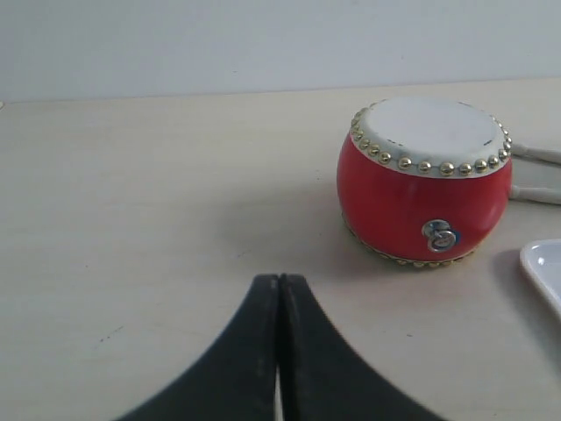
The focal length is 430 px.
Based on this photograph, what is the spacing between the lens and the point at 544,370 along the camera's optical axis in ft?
0.920

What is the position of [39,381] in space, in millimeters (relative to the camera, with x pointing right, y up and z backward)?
(-153, -122, -279)

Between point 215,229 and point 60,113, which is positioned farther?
point 60,113

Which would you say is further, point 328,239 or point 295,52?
point 295,52

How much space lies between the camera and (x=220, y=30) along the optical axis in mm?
582

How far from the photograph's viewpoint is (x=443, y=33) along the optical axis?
604 millimetres

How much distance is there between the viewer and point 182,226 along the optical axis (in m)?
0.399

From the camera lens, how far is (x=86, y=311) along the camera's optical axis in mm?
322

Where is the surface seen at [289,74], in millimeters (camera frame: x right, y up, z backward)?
(16, 169, -625)

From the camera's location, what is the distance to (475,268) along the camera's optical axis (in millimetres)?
352

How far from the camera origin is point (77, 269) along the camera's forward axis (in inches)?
14.05

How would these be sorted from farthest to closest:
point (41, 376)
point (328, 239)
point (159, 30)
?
point (159, 30) → point (328, 239) → point (41, 376)

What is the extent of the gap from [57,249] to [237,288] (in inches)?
6.51

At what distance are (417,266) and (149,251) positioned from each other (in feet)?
0.737

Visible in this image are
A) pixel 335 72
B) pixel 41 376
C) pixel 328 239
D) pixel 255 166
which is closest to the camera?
pixel 41 376

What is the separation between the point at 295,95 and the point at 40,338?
0.450 meters

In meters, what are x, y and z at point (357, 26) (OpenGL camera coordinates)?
(0.107, 0.223, -0.591)

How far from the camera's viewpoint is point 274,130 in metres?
0.546

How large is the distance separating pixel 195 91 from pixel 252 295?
57.0 centimetres

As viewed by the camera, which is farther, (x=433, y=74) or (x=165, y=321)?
(x=433, y=74)

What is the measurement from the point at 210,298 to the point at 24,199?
23.9 centimetres

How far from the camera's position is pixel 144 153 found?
504mm
